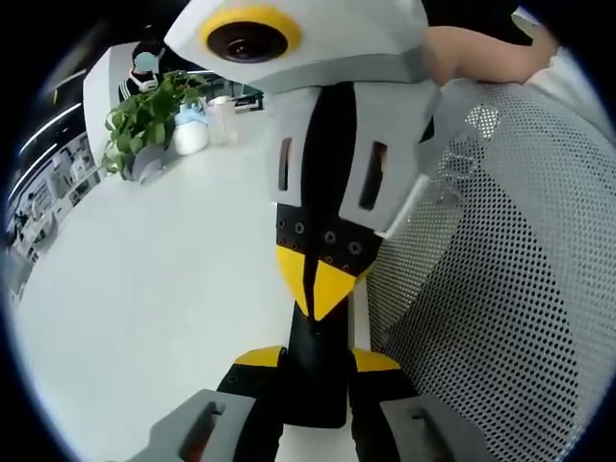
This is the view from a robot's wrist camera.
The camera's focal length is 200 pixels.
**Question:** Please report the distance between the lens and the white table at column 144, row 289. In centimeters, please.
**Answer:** 14.9 centimeters

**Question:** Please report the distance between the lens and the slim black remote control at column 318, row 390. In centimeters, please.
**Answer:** 8.4 centimeters

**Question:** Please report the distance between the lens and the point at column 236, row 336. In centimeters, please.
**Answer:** 12.9 centimeters

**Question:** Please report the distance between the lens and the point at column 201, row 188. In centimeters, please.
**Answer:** 29.2 centimeters

